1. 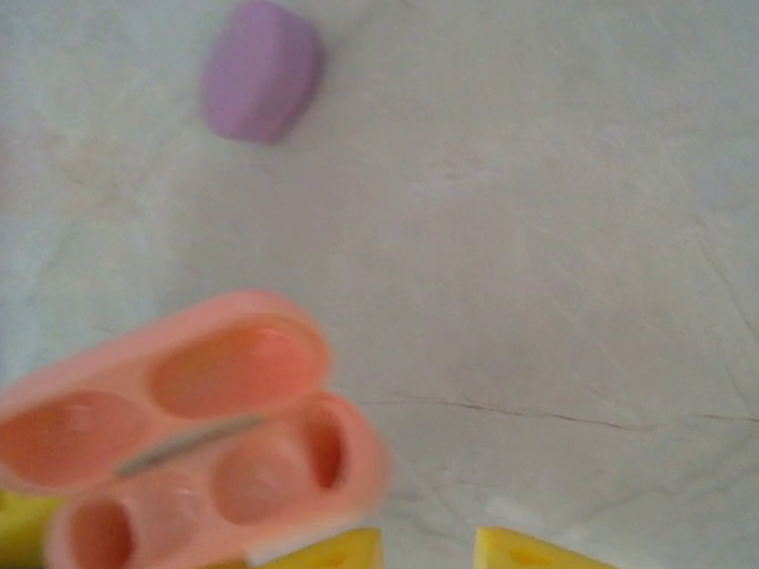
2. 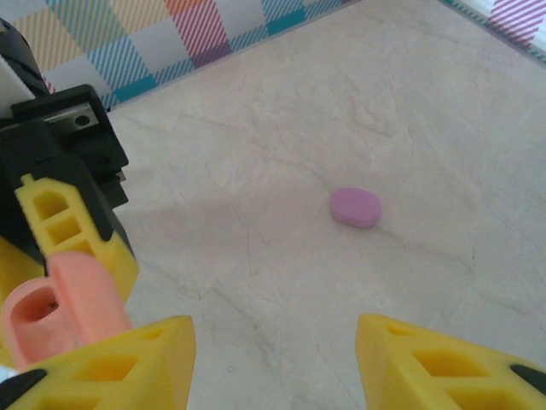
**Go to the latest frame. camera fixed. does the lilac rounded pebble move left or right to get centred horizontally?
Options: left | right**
left

